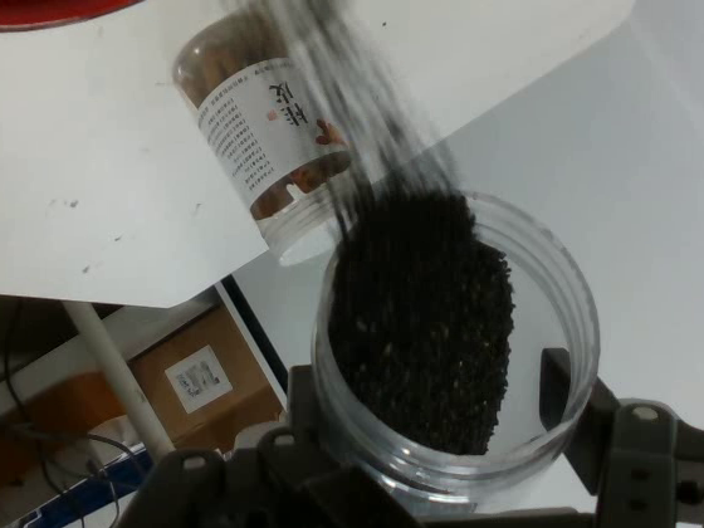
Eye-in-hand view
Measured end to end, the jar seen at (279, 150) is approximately 12 centimetres.
